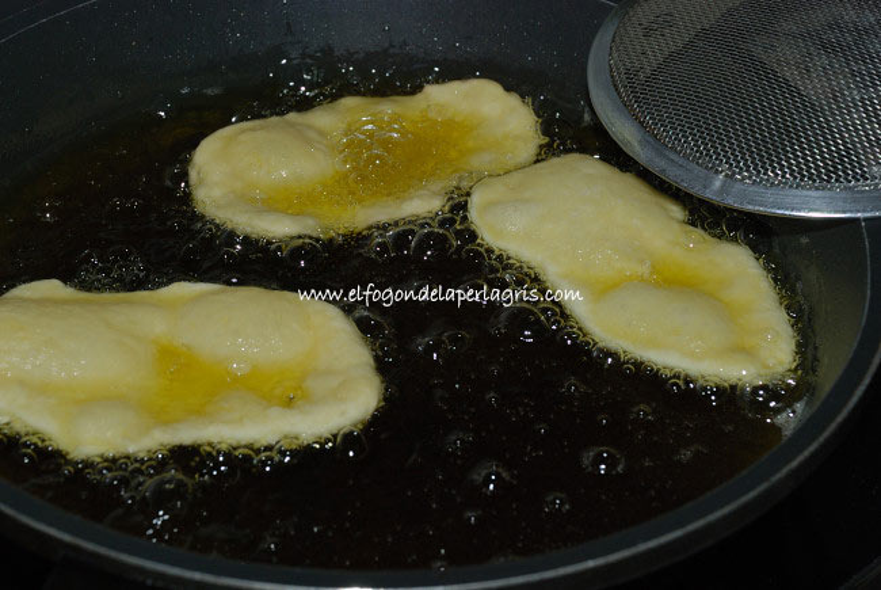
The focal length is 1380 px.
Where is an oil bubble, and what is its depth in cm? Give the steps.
Pixel: (521, 324)
Edges: (492, 319), (549, 330)
Span in the image = √((549 - 492)² + (330 - 319)²) = 58 px
Physical span ≈ 1.7 cm
Depth = focal length × physical span / span in the image = 1380 × 1.7 / 58 = 40.4 cm
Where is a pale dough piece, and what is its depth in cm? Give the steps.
Pixel: (361, 158)
Edges: (193, 193), (537, 122)
Span in the image = √((537 - 193)² + (193 - 122)²) = 351 px
Physical span ≈ 11.3 cm
Depth = focal length × physical span / span in the image = 1380 × 11.3 / 351 = 44.4 cm
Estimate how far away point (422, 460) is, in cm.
36.1
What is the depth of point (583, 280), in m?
0.41
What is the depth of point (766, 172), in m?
0.39
